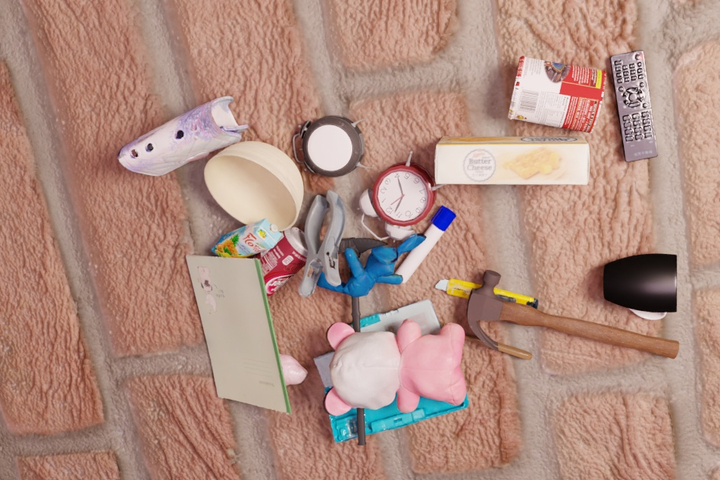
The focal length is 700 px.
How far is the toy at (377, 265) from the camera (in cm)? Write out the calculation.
Edge pixels: (317, 285), (425, 237)
Physical size across the line of sight: about 17.4 cm
Size in the image = sqrt((425 - 317)^2 + (285 - 237)^2) = 118 px
Depth = focal length * physical size / size in the image = 700 * 17.4 / 118 = 103.2 cm
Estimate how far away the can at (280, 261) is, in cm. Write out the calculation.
Edge pixels: (296, 227), (268, 294)
Physical size across the line of sight: about 11.4 cm
Size in the image = sqrt((296 - 268)^2 + (294 - 227)^2) = 73 px
Depth = focal length * physical size / size in the image = 700 * 11.4 / 73 = 109.3 cm
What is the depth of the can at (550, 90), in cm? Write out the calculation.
Edge pixels: (513, 87), (601, 102)
Physical size across the line of sight: about 12.3 cm
Size in the image = sqrt((601 - 513)^2 + (102 - 87)^2) = 89 px
Depth = focal length * physical size / size in the image = 700 * 12.3 / 89 = 96.7 cm
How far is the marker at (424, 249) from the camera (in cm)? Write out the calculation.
Edge pixels: (451, 210), (401, 282)
Physical size across the line of sight: about 13.4 cm
Size in the image = sqrt((451 - 401)^2 + (282 - 210)^2) = 88 px
Depth = focal length * physical size / size in the image = 700 * 13.4 / 88 = 106.6 cm
